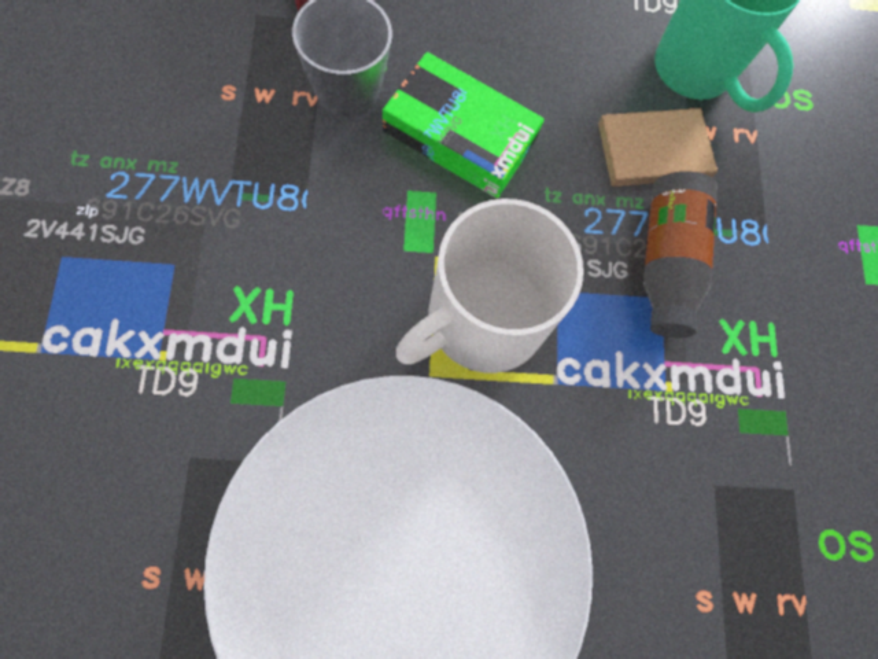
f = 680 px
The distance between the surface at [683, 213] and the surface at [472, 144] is 156 mm.
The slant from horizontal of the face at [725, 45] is 89 degrees.
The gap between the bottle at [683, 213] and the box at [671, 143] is 11 mm.
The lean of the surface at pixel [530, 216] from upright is 1 degree.
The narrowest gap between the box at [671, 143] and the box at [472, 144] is 52 mm.
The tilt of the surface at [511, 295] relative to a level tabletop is 0 degrees.
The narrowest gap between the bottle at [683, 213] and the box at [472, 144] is 93 mm.
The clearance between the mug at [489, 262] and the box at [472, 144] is 50 mm.
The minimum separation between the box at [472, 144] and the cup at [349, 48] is 14 mm.
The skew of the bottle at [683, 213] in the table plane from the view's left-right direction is 80 degrees.
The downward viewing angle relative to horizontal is 73 degrees.
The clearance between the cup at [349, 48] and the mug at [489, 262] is 136 mm.
